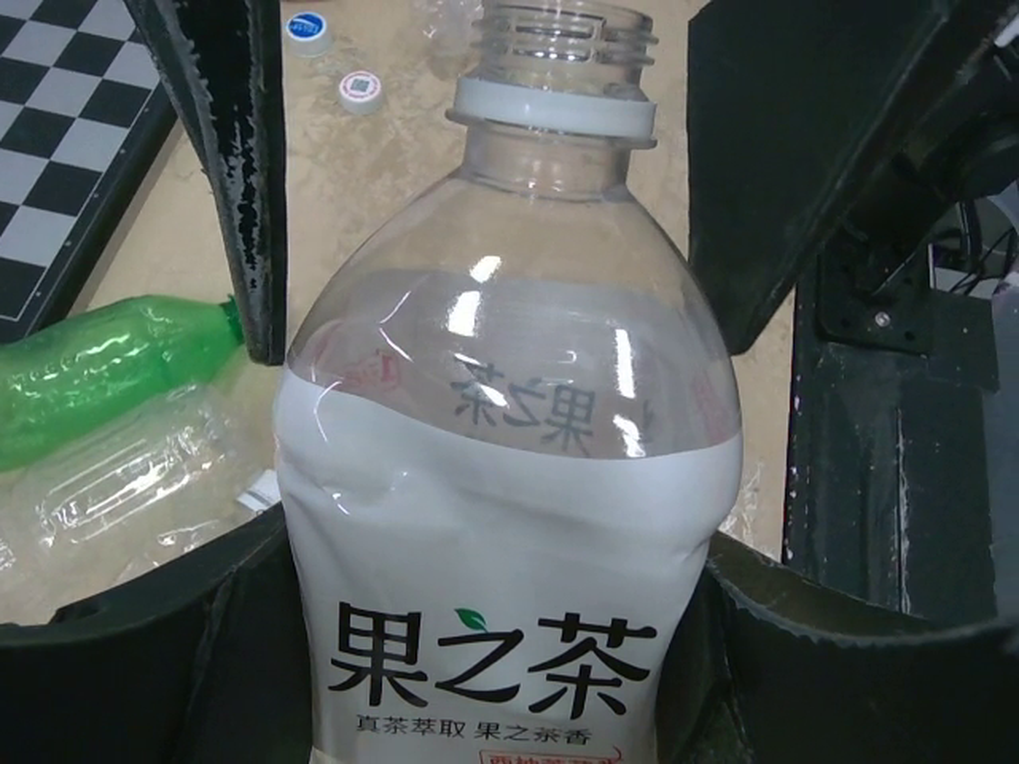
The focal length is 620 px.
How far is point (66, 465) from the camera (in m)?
0.288
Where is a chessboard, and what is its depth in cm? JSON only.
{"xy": [86, 115], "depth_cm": 39.6}
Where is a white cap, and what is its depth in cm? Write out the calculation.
Position in the image: (359, 88)
Edges: (338, 92), (382, 92)
Size in pixels = 382 − 338 = 44 px
True size ≈ 3.1 cm
Depth = focal length × true size ÷ size in pixels = 620 × 3.1 ÷ 44 = 43.7 cm
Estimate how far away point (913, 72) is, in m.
0.094
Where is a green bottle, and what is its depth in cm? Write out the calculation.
Position in the image: (75, 374)
Edges: (87, 312), (127, 410)
Size in pixels = √((127 − 87)² + (410 − 312)²) = 106 px
True size ≈ 5.2 cm
Depth = focal length × true size ÷ size in pixels = 620 × 5.2 ÷ 106 = 30.4 cm
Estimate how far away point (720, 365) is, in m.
0.093
